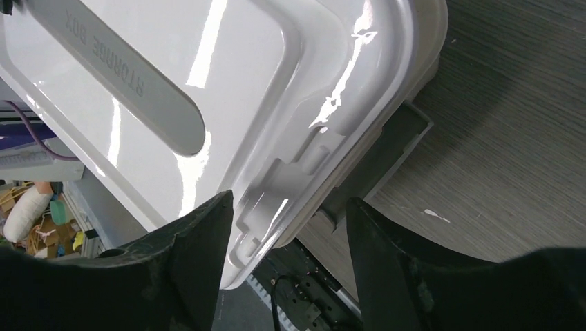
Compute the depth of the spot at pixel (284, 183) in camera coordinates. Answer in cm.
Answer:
About 14.8 cm.
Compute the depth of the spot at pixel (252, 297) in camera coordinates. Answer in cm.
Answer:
About 47.8 cm.
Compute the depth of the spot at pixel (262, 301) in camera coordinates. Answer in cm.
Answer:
About 46.7 cm.
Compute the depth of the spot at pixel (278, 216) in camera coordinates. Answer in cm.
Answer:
About 15.9 cm.
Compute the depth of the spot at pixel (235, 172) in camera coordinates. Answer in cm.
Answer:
About 16.1 cm.
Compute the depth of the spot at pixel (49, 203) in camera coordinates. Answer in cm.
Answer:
About 315.2 cm.
